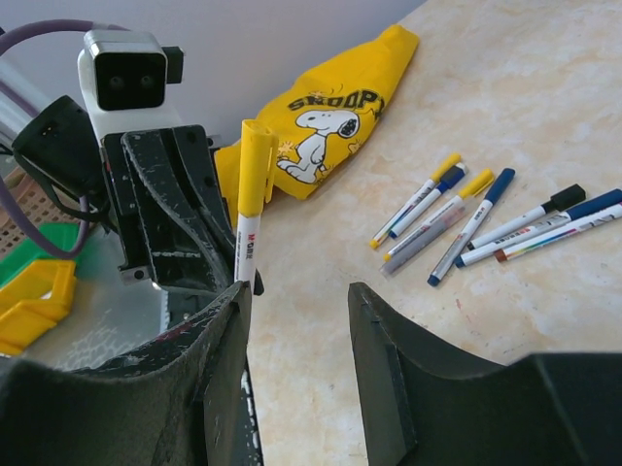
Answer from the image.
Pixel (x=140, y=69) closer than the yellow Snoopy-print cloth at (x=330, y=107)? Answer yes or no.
yes
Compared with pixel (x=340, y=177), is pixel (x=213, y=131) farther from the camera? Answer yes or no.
yes
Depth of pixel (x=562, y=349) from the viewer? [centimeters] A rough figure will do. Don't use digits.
twenty-seven centimetres
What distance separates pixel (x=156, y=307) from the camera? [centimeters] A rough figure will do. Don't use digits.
fifty-seven centimetres
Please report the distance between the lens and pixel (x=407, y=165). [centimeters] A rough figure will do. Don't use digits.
forty-seven centimetres
